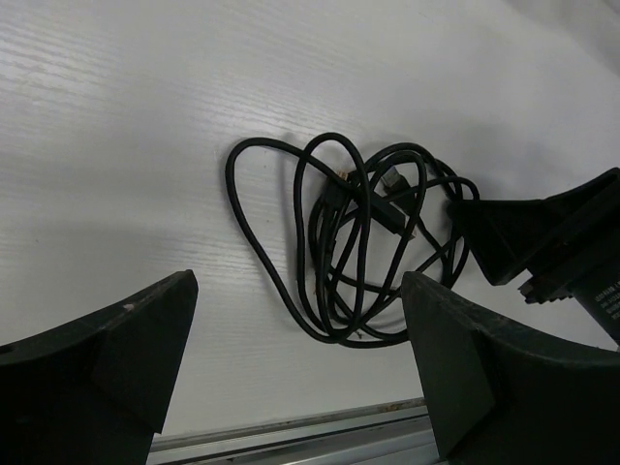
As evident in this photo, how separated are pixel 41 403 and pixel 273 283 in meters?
0.195

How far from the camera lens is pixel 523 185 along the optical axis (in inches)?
14.73

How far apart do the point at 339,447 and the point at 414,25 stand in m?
0.346

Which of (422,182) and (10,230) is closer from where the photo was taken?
(10,230)

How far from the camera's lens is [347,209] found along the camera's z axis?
268mm

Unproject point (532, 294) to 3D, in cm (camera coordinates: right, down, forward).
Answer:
(14.6, 3.7, 25.1)

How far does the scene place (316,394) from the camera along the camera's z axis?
0.306 metres

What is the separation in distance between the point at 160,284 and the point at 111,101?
116 millimetres

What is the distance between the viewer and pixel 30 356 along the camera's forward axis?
7.0 centimetres

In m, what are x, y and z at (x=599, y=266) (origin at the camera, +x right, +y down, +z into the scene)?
(0.171, 0.017, 0.224)

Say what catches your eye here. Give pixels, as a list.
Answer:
- cables (358,242)

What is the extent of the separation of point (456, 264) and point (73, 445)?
0.328 m

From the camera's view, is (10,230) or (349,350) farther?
(349,350)

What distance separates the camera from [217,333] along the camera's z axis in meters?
0.249

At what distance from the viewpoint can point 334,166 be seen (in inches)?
10.28

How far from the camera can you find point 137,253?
212 mm

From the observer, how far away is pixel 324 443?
1.075 feet

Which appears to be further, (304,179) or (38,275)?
(304,179)
